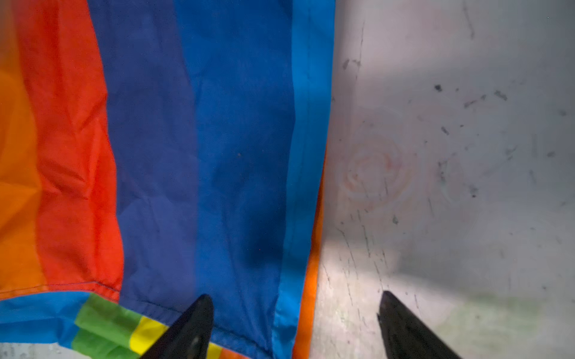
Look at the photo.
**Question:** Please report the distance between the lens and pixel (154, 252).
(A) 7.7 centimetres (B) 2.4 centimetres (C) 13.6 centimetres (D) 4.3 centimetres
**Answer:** C

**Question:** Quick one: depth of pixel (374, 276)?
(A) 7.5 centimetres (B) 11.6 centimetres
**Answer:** B

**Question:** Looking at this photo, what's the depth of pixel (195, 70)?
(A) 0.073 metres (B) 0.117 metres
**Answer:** B

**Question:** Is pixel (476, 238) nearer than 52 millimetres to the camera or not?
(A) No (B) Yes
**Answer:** A

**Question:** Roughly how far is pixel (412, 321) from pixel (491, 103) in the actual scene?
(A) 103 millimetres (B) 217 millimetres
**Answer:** A

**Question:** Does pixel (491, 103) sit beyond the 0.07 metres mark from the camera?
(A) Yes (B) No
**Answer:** A

